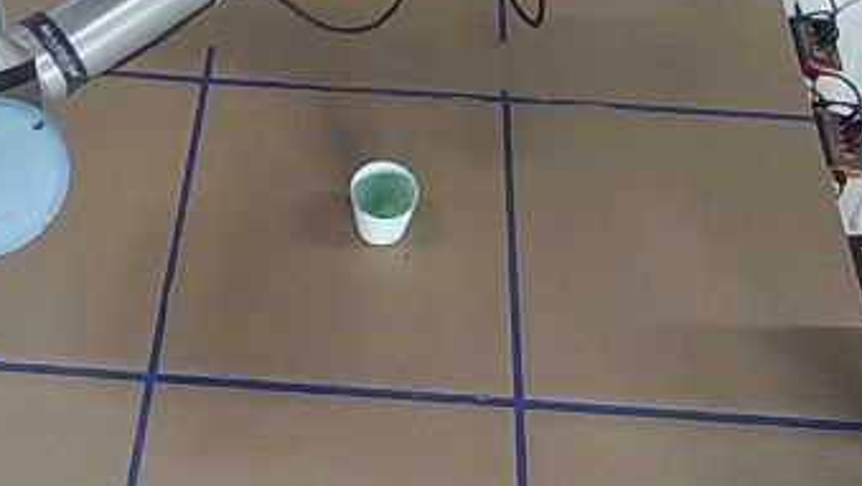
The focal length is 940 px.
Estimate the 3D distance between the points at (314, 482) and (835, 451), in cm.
54.3
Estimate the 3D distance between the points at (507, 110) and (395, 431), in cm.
44.7
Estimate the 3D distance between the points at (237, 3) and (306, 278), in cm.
43.9
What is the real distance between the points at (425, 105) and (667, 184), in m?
0.316
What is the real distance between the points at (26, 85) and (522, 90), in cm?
77.0
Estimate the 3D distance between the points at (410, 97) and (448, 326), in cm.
31.8
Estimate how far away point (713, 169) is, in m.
1.179
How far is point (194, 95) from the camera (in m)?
1.242
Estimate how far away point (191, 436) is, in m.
0.985
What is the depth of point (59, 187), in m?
0.659
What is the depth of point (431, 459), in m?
0.975
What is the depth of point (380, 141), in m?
1.199
